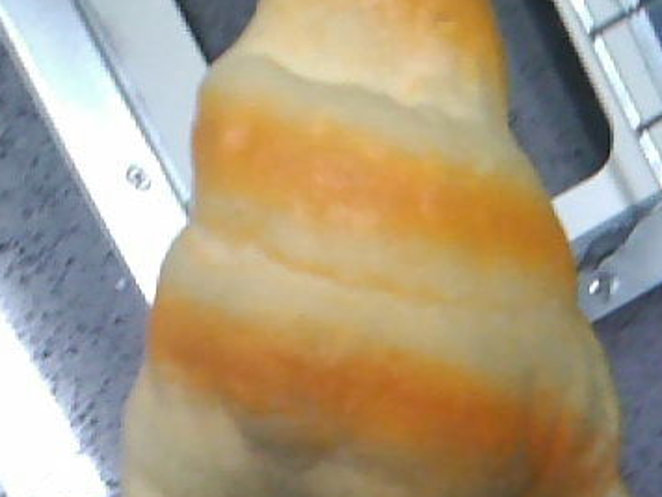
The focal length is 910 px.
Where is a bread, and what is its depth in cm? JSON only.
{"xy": [372, 397], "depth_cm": 10.3}
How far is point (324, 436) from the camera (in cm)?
10.4
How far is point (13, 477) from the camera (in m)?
0.24
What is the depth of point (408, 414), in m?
0.10
